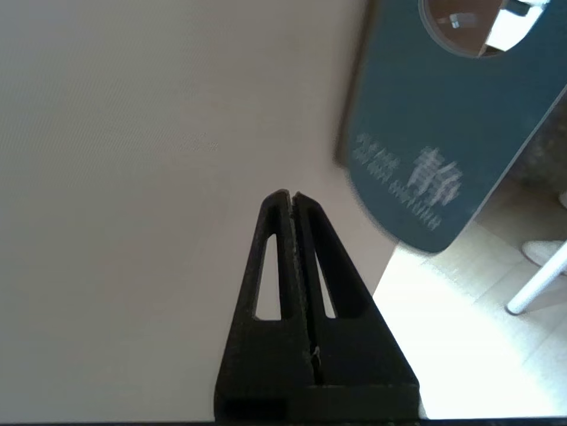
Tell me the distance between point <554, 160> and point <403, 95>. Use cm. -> It comes to 174.2 centimetres.
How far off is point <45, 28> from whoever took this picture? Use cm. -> Maybe 15.8 centimetres.
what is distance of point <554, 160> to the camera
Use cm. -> About 161.5 centimetres from the camera.
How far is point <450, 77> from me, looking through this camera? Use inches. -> Somewhere near 7.4 inches.
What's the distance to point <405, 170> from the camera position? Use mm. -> Close to 223 millimetres.
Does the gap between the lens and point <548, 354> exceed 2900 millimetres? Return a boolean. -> False
